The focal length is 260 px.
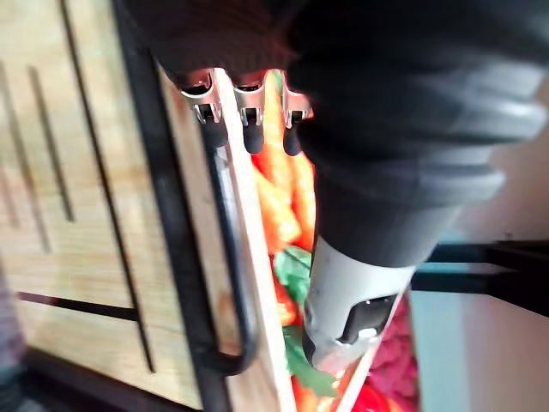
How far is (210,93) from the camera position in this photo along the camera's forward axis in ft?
0.373

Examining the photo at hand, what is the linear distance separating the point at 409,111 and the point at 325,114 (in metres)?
0.017

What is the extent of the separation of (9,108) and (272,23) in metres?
0.461

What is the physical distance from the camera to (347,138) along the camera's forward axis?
0.056 m

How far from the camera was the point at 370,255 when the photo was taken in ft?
0.224

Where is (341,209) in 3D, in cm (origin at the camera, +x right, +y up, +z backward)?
(1.5, 0.1, -6.6)

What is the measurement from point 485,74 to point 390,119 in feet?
0.051

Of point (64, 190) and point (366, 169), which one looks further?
point (64, 190)

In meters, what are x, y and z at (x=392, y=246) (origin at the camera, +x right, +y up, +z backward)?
(0.028, -0.008, -0.065)

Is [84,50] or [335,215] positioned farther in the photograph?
[84,50]

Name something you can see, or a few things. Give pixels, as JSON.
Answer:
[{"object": "smooth black-painted metal rail", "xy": [231, 257]}, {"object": "stand", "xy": [51, 172]}]

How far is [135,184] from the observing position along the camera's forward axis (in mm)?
254

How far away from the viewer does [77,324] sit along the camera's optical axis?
366 millimetres

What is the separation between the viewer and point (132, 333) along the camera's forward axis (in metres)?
0.307

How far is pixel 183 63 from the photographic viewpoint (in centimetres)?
8.2

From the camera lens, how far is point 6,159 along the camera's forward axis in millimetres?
365
